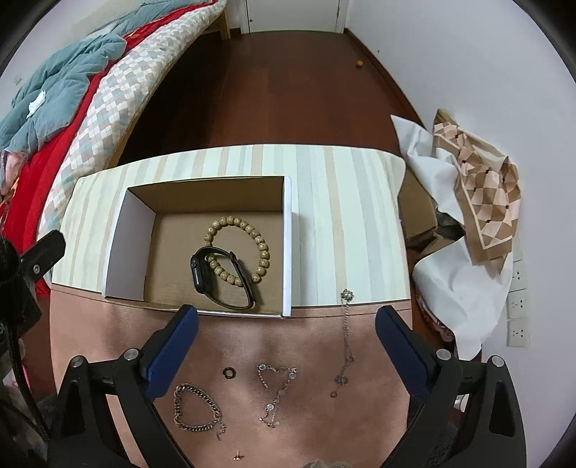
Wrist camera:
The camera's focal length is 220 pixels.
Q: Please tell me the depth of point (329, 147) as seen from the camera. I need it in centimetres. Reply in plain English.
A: Somewhere near 28.7 cm.
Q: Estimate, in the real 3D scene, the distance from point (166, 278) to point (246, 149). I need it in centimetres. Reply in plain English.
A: Estimated: 19.9 cm.
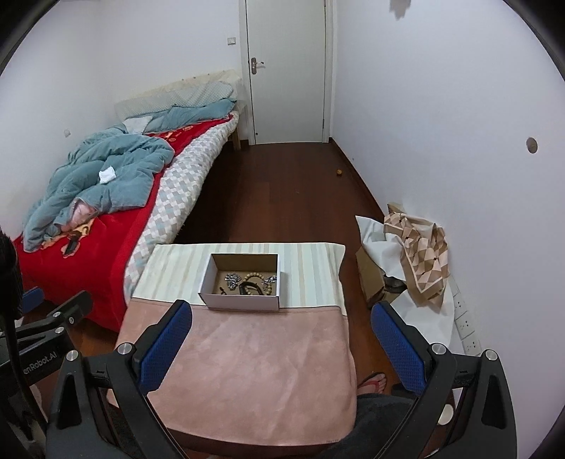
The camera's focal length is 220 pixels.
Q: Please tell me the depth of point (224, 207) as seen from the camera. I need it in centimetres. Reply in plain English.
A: Somewhere near 152.1 cm.
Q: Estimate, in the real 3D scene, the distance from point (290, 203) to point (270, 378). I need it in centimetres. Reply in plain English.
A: Estimated: 127.9 cm.
